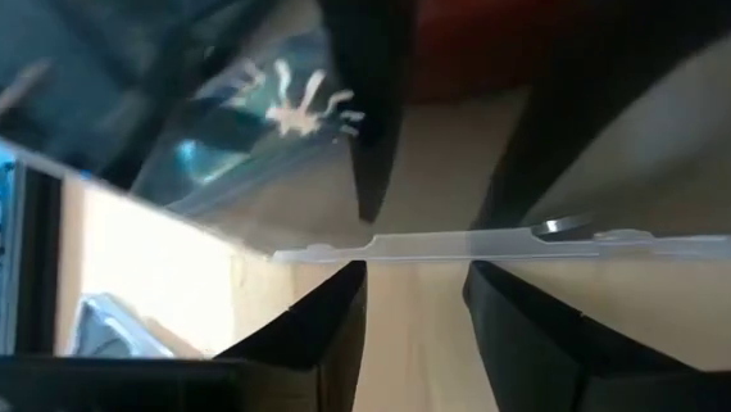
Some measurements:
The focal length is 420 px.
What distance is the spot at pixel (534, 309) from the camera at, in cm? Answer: 7.5
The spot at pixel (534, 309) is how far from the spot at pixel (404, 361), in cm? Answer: 5.1
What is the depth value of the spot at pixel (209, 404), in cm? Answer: 3.6
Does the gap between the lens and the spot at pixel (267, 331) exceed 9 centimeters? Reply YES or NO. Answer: NO
